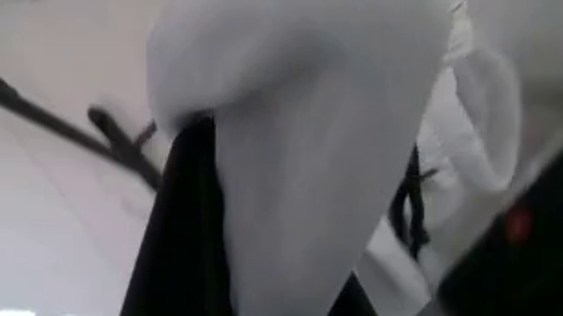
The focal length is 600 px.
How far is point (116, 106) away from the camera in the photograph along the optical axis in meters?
1.21

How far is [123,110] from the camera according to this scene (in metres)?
1.20

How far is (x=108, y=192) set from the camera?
45.67 inches

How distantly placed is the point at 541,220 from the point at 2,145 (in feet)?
3.38

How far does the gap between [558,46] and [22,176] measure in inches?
40.38

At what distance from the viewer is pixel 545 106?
86.7 cm

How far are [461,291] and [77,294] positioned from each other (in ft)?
2.34

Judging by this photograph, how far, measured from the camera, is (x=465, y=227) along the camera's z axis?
805 millimetres

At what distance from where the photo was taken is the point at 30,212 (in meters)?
1.18

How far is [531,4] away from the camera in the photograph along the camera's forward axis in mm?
1063

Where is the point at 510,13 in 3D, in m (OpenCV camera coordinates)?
(0.373, -0.241, 1.068)

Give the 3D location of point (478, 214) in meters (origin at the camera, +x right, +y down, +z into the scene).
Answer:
(0.242, 0.072, 0.807)

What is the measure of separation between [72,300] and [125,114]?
1.289 ft

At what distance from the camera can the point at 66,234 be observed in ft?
3.78

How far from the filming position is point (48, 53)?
1.26 meters

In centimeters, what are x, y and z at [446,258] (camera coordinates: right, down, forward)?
(20.2, 12.7, 79.6)

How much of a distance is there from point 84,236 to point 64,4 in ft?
1.77
